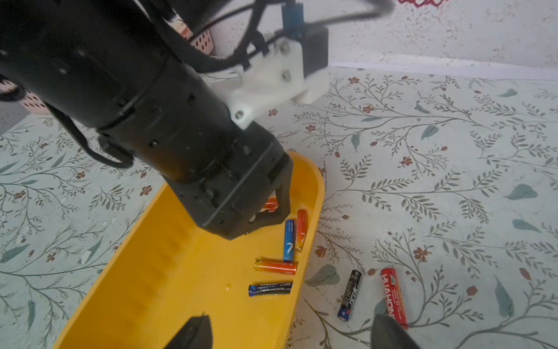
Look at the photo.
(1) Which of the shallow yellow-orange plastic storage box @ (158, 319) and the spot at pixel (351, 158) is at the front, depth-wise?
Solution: The shallow yellow-orange plastic storage box @ (158, 319).
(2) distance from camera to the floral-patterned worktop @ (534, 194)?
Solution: 27.1 centimetres.
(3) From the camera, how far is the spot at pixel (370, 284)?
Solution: 24.7 centimetres.
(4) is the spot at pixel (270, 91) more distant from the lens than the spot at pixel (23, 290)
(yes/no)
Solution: No.
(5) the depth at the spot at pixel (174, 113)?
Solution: 13.0 centimetres.
